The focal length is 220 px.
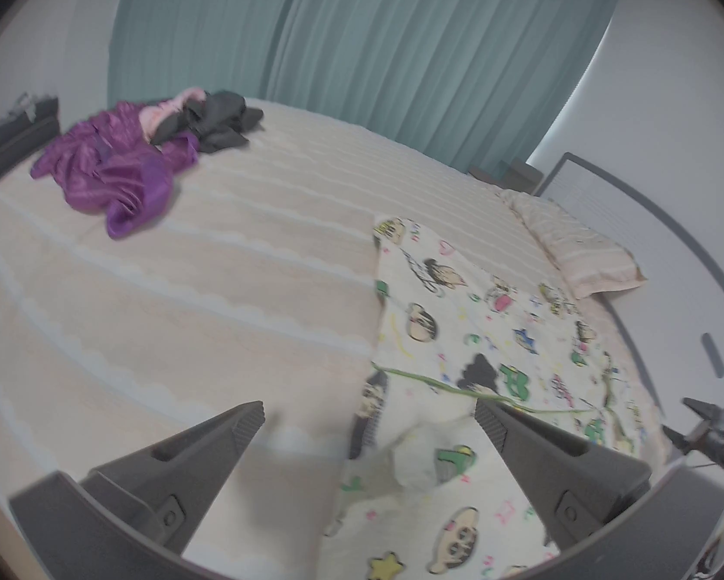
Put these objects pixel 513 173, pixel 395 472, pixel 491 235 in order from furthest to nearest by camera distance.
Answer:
pixel 513 173 → pixel 491 235 → pixel 395 472

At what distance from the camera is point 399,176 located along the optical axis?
0.524 metres

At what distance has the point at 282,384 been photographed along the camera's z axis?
0.134m

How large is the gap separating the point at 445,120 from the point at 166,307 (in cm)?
159.2

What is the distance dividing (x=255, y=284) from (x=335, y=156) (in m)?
0.423

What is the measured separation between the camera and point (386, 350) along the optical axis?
17.1cm

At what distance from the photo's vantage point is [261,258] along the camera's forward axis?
197 millimetres

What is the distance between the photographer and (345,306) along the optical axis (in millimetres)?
193

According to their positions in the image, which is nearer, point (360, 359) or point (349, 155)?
point (360, 359)

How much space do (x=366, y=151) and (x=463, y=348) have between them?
62.6 cm

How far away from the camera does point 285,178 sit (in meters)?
0.320

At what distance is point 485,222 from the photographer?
54.7cm

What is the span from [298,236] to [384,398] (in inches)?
7.08

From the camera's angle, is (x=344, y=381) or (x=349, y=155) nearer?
(x=344, y=381)

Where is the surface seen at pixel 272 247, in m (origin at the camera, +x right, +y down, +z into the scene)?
(-0.088, -0.042, 0.211)

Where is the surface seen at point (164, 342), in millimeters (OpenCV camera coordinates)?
(-133, 34, 119)

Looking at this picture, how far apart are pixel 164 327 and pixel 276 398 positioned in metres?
0.095

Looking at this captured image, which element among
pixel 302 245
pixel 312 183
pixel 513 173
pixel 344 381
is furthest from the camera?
pixel 513 173

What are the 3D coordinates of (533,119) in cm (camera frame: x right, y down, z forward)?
(112.9, -114.7, 102.9)

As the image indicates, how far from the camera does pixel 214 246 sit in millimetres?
186

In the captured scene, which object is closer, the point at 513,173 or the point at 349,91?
the point at 349,91

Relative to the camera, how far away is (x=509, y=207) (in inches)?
32.20

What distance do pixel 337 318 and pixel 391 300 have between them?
0.055m
